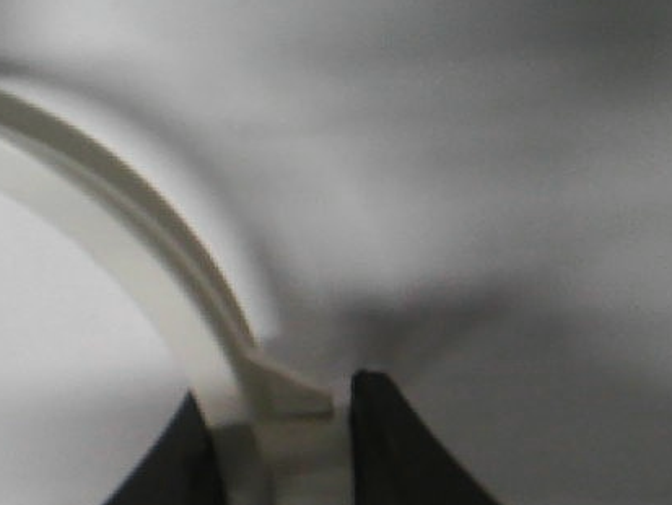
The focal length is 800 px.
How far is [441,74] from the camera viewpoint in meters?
0.118

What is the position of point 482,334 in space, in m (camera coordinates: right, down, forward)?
(0.023, 0.013, 0.127)

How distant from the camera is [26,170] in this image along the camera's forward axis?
93 mm

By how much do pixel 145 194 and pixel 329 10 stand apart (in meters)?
0.039

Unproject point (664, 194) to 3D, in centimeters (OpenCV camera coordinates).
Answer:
(4.8, -0.8, 12.0)

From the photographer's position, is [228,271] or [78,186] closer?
[78,186]

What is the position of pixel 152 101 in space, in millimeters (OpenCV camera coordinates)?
(-28, -23, 122)

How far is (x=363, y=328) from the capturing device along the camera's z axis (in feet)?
0.420

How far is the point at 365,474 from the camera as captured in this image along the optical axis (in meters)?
0.087

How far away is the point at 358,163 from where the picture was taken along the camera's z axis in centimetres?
12.2

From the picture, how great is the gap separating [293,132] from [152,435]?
5.7 centimetres

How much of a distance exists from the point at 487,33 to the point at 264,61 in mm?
33

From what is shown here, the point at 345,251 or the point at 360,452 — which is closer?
the point at 360,452

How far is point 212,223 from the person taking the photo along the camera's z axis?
126mm

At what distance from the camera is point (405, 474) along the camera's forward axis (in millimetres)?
87

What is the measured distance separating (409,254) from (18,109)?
0.198ft

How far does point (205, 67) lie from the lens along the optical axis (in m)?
0.120

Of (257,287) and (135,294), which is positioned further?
(257,287)

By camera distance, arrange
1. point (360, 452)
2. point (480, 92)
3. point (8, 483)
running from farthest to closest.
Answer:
point (8, 483) → point (480, 92) → point (360, 452)

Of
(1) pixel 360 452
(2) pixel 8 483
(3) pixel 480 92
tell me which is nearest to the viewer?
(1) pixel 360 452

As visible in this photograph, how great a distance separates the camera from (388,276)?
0.413 ft

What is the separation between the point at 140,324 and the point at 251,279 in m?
0.021
